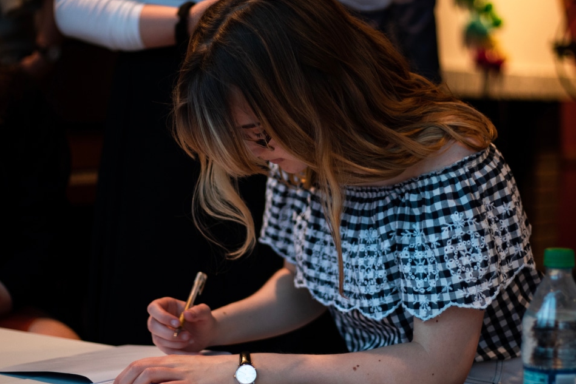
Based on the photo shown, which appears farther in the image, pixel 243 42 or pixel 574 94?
pixel 574 94

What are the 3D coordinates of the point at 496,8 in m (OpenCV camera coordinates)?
(1.21, -1.06, 4.03)

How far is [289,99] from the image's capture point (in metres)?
0.95

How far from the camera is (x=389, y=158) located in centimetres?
101

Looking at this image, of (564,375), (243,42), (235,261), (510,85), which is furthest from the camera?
(510,85)

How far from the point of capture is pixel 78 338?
1.66 m

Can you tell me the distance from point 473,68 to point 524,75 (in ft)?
1.16

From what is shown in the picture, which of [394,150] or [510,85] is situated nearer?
[394,150]

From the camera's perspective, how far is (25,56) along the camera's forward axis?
7.44ft

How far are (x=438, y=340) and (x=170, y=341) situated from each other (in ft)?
1.43

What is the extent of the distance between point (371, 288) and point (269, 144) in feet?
0.93

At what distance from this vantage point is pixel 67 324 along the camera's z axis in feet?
5.84

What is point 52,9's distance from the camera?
213 cm

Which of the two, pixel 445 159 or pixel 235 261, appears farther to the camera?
pixel 235 261

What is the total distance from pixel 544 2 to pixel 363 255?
3.83 m

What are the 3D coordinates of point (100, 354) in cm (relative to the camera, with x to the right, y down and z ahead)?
(-30, 26, 113)

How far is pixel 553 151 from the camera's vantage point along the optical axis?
4.48m

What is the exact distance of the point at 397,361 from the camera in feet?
3.13

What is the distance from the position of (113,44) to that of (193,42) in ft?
1.66

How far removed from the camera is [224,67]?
964 mm

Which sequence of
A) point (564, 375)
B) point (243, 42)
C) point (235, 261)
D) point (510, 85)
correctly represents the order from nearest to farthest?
point (564, 375)
point (243, 42)
point (235, 261)
point (510, 85)

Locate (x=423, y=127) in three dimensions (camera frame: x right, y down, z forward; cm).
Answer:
(20, -10, 104)

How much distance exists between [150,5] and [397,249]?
0.79 m
